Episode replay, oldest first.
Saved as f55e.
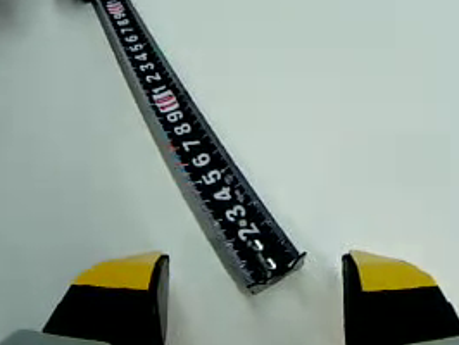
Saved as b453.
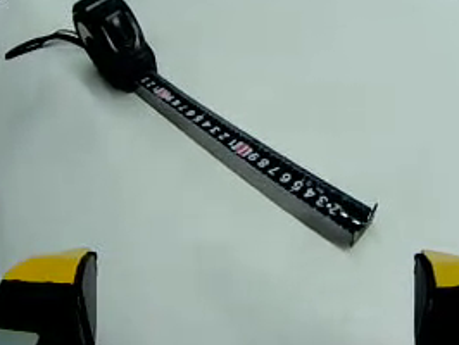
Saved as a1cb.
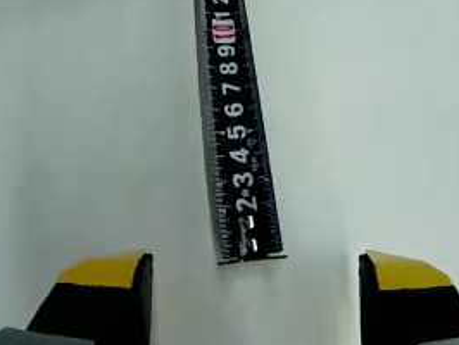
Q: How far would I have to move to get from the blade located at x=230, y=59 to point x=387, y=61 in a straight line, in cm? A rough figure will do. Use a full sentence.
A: The distance from the blade located at x=230, y=59 to point x=387, y=61 is 8 centimetres.
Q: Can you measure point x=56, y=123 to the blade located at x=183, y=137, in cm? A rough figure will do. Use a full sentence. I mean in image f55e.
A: Measured in 3D, the distance from point x=56, y=123 to the blade located at x=183, y=137 is 9 centimetres.
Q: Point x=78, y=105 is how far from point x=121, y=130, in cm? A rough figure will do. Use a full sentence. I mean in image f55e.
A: The real-world distance between point x=121, y=130 and point x=78, y=105 is approximately 4 centimetres.
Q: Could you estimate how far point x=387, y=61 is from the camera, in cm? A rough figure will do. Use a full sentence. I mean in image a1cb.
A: Looking through the camera, point x=387, y=61 is about 16 centimetres away.
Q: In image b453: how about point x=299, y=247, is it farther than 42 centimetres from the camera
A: no
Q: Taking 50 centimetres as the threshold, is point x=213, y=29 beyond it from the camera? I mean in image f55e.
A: no
